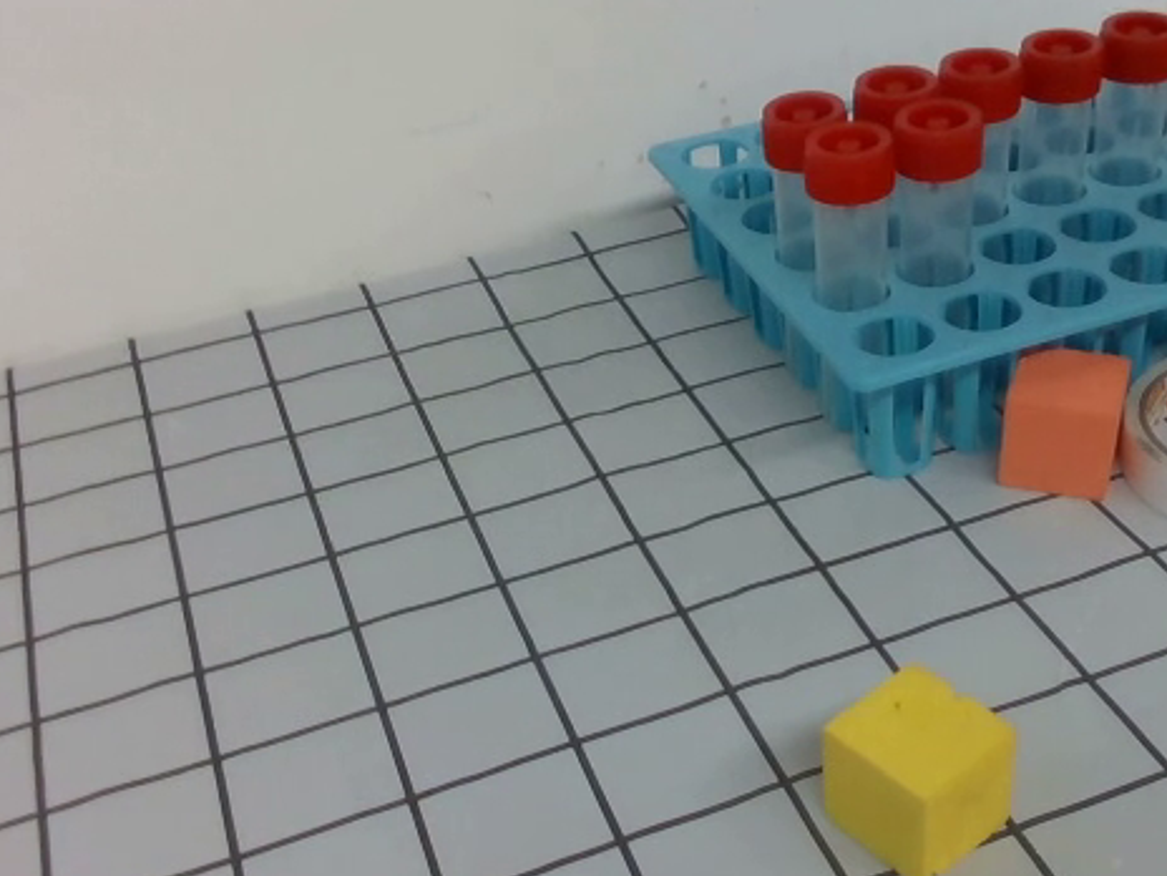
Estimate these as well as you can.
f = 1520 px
The true width of the orange block near x=1062, y=404 is 3.7 cm.
The estimated depth of the orange block near x=1062, y=404 from the camera is 49.6 cm.
Width-wise, the red cap near x=1062, y=64 comes in at 2.6 cm.
The width of the yellow cube near x=919, y=756 is 5.0 cm.
The real-world distance between the red cap near x=1062, y=64 and the yellow cube near x=919, y=756 is approximately 28.4 cm.
The range from the camera to the yellow cube near x=919, y=756 is 37.7 cm.
